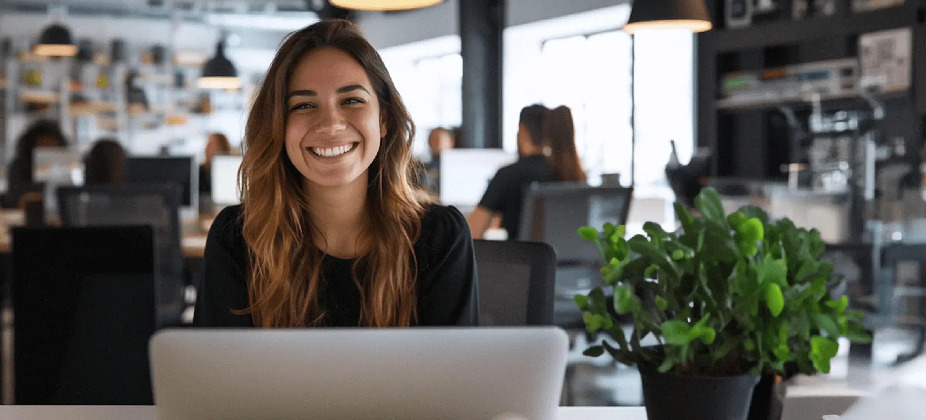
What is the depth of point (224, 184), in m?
5.023
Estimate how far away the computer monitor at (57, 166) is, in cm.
564.8
